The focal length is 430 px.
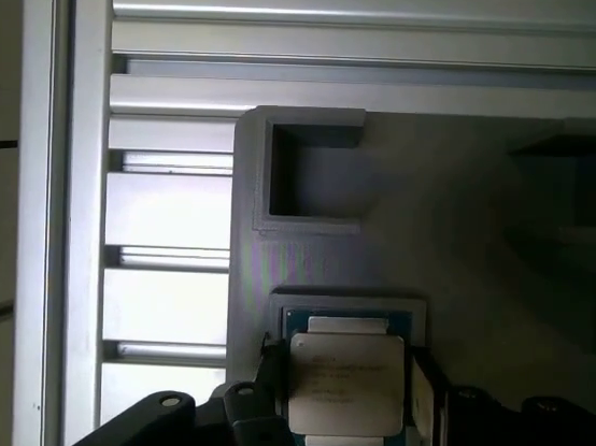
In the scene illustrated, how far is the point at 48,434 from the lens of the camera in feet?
0.591

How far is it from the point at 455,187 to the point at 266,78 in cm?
8.8

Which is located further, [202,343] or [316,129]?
[202,343]

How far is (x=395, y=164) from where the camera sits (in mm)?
166

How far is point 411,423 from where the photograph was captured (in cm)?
15.3

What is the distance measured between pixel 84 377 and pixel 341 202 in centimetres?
13.0

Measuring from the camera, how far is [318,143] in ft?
0.524

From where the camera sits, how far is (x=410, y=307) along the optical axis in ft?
0.511

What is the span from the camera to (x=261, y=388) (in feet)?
0.369

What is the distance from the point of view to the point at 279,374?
0.139 meters

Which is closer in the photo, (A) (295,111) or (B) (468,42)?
(A) (295,111)

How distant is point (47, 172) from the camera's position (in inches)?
7.01

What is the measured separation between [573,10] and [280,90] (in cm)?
12.3

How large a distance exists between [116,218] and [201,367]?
71 millimetres

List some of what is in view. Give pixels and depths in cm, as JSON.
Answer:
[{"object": "cpu", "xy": [348, 368], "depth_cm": 15.3}]

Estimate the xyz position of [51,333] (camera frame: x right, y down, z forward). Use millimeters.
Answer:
(-104, 47, 180)

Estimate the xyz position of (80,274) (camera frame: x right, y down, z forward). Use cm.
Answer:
(-9.1, 2.2, 17.9)

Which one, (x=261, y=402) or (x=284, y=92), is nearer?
(x=261, y=402)
